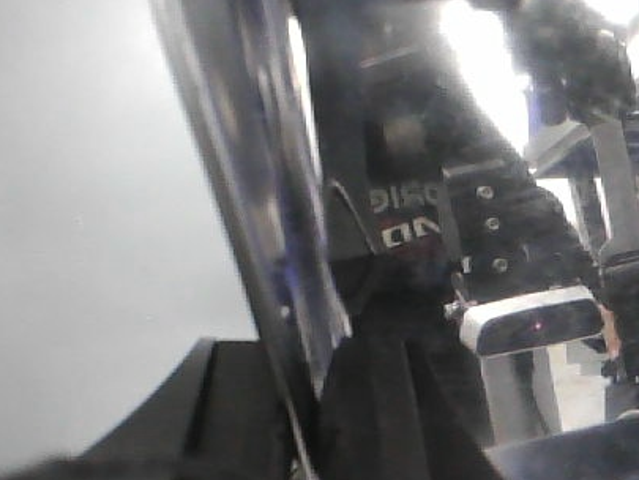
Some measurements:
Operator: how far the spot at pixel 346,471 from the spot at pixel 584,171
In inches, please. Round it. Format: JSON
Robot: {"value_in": 6}
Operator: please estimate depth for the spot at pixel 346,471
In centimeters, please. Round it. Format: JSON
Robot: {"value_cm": 9}
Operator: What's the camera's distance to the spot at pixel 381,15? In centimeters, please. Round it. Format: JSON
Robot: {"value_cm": 20}
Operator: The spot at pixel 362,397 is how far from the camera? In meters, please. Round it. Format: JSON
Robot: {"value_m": 0.10}
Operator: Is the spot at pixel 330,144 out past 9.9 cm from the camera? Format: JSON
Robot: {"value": true}
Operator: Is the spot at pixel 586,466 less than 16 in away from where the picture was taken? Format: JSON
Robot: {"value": true}
